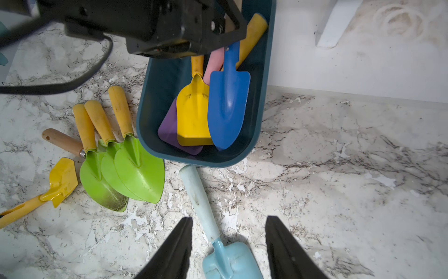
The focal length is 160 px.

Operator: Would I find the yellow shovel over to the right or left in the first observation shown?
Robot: Left
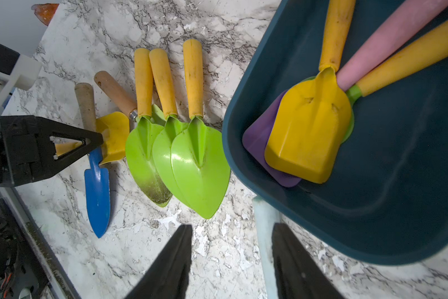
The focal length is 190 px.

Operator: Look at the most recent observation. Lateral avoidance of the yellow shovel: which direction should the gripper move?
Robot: Left
